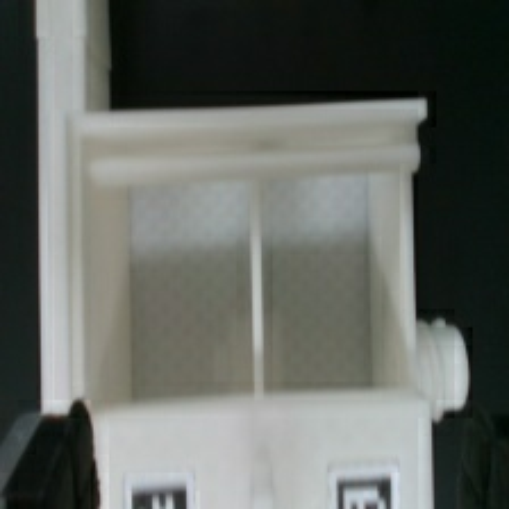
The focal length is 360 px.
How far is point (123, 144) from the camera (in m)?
0.136
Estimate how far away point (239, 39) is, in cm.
19.0
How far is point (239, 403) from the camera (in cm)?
13.3
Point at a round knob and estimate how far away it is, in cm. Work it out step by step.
Pixel: (439, 360)
Edges: (416, 370), (469, 370)
Size in the image = 469 − 416 = 53 px
Physical size ≈ 2.4 cm
Distance from the camera = focal length × physical size ÷ size in the image = 360 × 2.4 ÷ 53 = 16.3 cm
